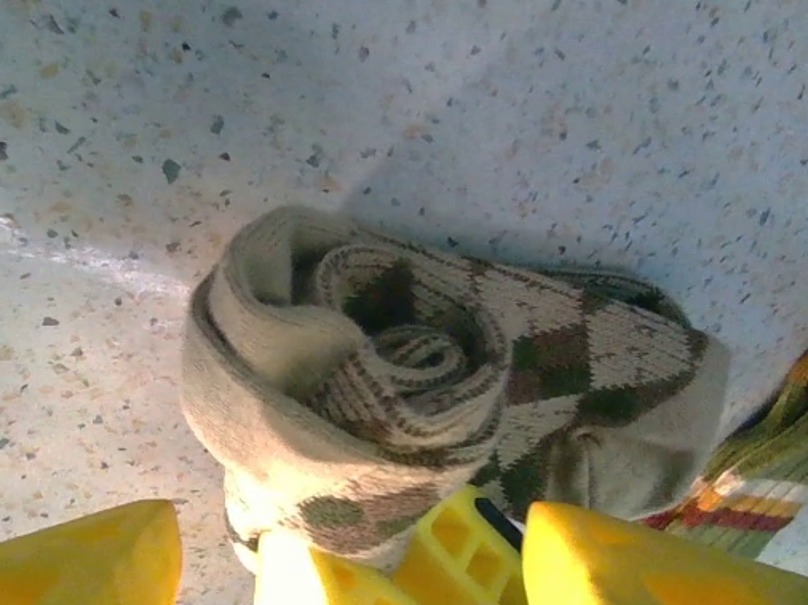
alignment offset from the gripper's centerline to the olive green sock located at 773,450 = Right: 15.4cm, down: 7.6cm.
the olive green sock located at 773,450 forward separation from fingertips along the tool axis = 11.2cm.
